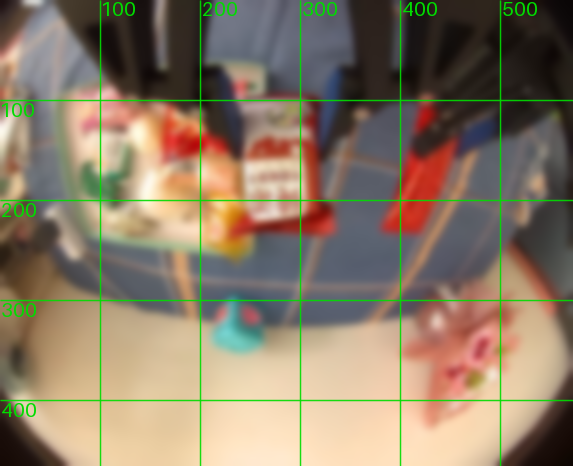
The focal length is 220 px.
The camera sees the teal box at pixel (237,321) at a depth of 33.9 centimeters.
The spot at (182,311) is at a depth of 41.2 centimeters.
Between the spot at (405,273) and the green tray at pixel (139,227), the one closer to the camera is the green tray at pixel (139,227).
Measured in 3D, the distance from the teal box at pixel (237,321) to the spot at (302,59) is 38.8 centimeters.
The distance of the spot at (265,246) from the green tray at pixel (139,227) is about 18.7 centimeters.
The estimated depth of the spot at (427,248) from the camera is 35.6 centimeters.
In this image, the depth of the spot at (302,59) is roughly 19.1 centimeters.
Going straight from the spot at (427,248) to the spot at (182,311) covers 52.2 centimeters.
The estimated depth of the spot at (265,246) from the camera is 31.9 centimeters.
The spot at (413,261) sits 37.0 centimeters from the camera.
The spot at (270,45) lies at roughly 18.1 centimeters from the camera.
